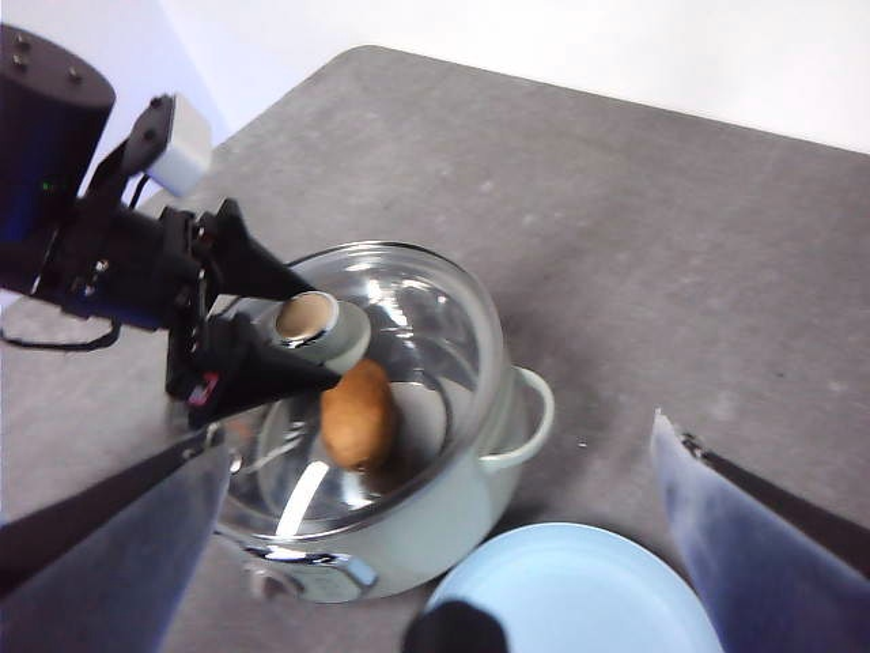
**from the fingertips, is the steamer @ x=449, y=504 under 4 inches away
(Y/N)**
N

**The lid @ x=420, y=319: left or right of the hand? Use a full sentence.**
To reach the lid @ x=420, y=319, the hand has to go left.

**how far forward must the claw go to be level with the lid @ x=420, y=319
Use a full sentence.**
The remaining forward travel before the fingers are even with the lid @ x=420, y=319 is 35.6 centimetres.

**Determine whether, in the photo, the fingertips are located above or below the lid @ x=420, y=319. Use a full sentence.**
In the photo, the fingertips are below the lid @ x=420, y=319.

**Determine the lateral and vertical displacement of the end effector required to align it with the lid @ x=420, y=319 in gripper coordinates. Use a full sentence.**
The in-plane displacement from the gripper axis to the lid @ x=420, y=319 amounts to 2.0 centimetres left and 10.6 centimetres down.

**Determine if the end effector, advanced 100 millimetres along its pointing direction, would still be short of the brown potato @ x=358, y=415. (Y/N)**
Y

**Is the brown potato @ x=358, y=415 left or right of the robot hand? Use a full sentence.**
With the gripper as reference, the brown potato @ x=358, y=415 sits to the left.

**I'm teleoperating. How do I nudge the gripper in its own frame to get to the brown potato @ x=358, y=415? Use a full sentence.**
The fingertips will meet the brown potato @ x=358, y=415 after a gripper-frame move of 6.1 centimetres left, 14.3 centimetres down and 26.3 centimetres forward.

